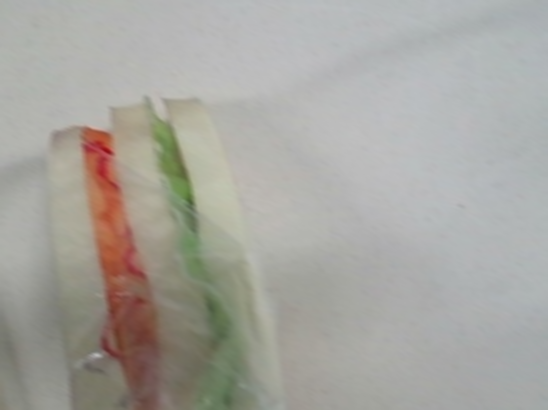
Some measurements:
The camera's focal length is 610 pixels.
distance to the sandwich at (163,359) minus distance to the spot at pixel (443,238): -8.5 cm
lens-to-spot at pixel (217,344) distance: 13.2 cm
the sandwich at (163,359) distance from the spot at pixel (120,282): 2.3 cm
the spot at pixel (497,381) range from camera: 21.5 cm
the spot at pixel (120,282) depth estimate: 13.9 cm
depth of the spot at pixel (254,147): 20.7 cm
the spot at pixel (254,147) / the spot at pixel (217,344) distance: 9.0 cm
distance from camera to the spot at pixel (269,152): 20.7 cm
